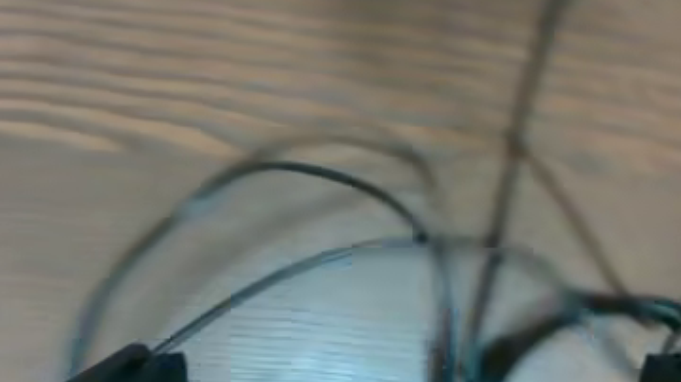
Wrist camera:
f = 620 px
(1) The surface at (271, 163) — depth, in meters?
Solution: 0.309
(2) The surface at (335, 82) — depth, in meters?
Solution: 0.306
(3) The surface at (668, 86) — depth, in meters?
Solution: 0.290
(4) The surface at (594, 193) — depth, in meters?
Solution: 0.294
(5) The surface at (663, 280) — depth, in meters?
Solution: 0.292
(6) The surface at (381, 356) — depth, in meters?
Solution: 0.305
